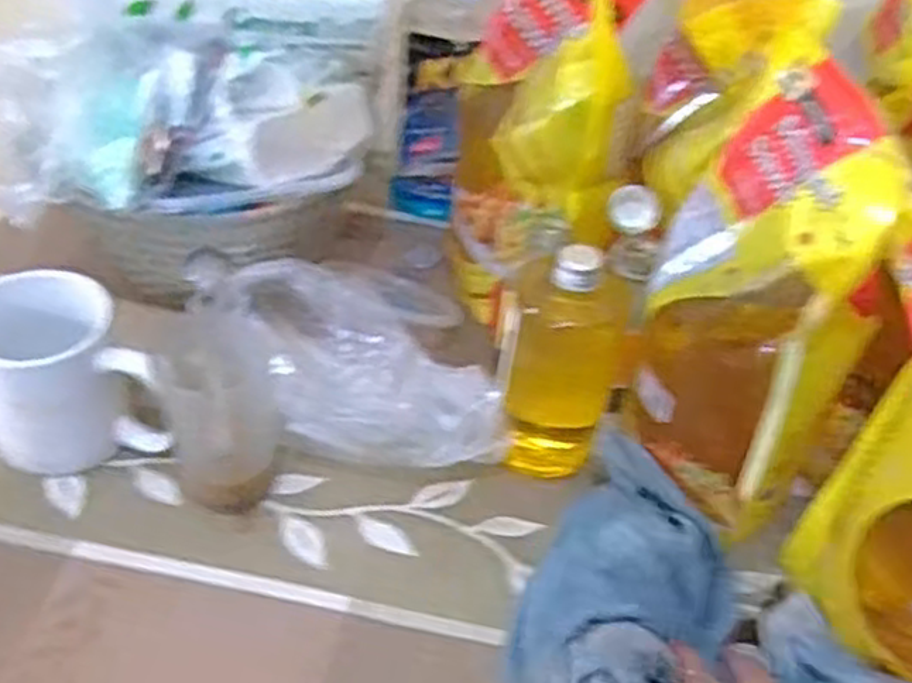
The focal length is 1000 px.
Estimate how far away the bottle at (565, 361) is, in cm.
61.0
